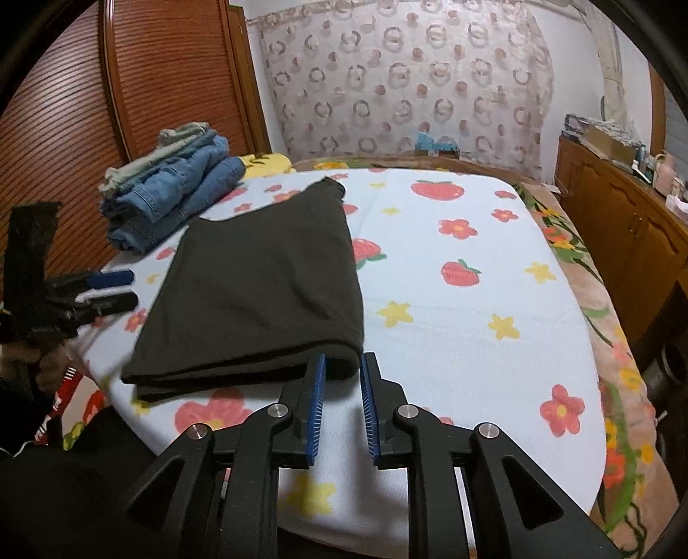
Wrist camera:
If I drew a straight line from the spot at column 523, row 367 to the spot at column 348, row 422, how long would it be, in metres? 0.116m
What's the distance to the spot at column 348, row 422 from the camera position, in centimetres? 13.8cm
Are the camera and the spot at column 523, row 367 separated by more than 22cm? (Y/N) N
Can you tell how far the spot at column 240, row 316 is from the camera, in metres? 0.195m
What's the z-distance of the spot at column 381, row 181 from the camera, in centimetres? 38.1cm
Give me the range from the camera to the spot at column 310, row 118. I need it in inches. 73.5in
